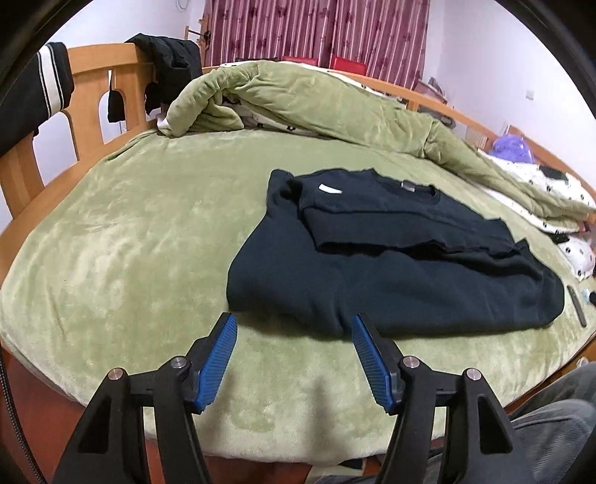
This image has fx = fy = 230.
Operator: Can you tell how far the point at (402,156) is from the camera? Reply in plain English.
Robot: The point at (402,156) sits about 632 mm away.
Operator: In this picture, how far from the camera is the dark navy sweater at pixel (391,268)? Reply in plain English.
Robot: Approximately 214 mm.
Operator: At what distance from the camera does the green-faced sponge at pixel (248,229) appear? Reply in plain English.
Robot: I can't find the green-faced sponge in this picture.
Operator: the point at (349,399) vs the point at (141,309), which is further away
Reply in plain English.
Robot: The point at (141,309), I'd say.
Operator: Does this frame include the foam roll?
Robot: no
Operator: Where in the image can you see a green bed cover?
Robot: (130,242)
